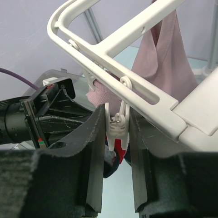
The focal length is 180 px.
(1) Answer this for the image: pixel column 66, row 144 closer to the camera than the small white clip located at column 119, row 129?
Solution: yes
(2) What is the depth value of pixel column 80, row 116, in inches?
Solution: 9.6 inches
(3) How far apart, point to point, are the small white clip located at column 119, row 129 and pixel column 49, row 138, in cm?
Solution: 11.9 centimeters
